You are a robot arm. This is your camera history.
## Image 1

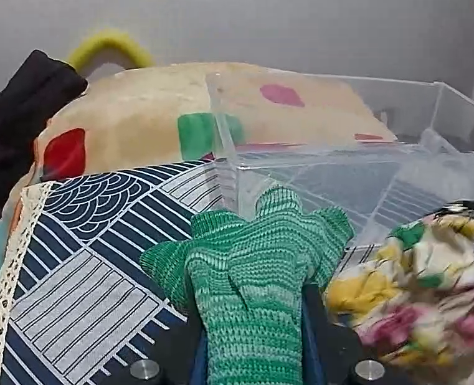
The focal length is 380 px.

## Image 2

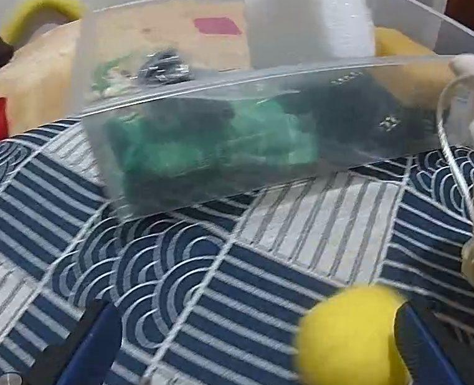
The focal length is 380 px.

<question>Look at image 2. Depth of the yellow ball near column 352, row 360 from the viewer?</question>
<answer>118 mm</answer>
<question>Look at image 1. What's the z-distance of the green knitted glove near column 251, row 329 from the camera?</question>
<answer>94 mm</answer>
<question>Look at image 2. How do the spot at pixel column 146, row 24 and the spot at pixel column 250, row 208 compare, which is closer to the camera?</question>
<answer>the spot at pixel column 250, row 208</answer>
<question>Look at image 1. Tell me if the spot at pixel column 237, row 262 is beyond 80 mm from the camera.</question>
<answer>yep</answer>
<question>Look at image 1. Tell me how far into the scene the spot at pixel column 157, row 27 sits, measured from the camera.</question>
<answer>1412 mm</answer>
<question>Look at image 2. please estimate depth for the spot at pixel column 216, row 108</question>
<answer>162 mm</answer>
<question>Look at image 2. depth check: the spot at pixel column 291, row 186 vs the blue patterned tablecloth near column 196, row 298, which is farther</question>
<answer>the spot at pixel column 291, row 186</answer>
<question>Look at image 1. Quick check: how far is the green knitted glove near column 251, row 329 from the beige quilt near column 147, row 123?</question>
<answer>519 mm</answer>
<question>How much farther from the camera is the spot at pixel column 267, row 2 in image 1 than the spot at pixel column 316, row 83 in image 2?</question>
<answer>1303 mm</answer>
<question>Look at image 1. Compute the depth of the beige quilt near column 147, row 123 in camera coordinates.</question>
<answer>573 mm</answer>
